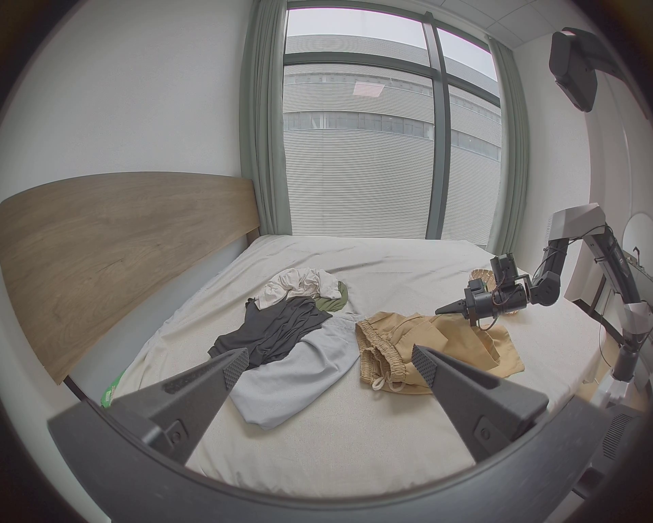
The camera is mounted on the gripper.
Pixel column 304, row 417 lies at roughly two hundred sixty millimetres from the camera.
The z-distance from the camera to pixel column 344, row 295 is six hundred thirty-seven millimetres.
From the viewpoint of this photo, pixel column 279, row 235 is one thousand four hundred forty-five millimetres away.
Seen from the camera, pixel column 178, row 168 lies at a depth of five hundred sixty-four millimetres.
